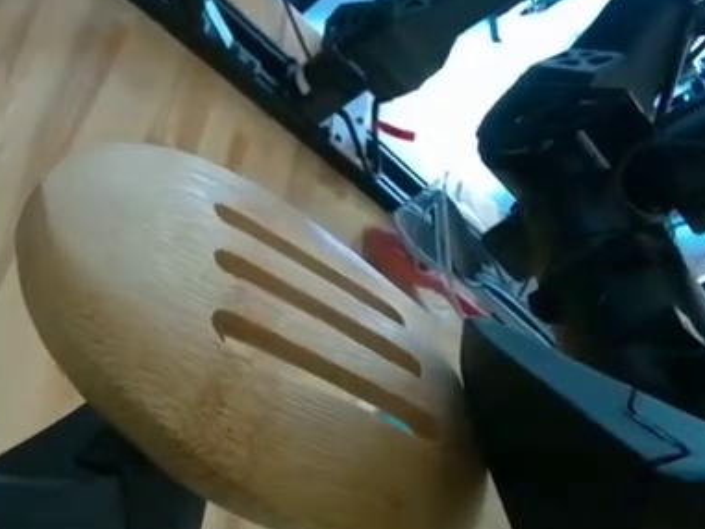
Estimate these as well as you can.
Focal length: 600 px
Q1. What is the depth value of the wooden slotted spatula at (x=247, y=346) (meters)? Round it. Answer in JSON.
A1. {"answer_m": 0.07}

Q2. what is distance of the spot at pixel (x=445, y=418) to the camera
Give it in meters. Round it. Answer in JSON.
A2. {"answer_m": 0.09}

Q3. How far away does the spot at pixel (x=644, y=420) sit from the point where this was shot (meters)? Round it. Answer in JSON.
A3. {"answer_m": 0.07}

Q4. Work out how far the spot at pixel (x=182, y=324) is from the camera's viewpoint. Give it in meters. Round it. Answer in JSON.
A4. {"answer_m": 0.07}

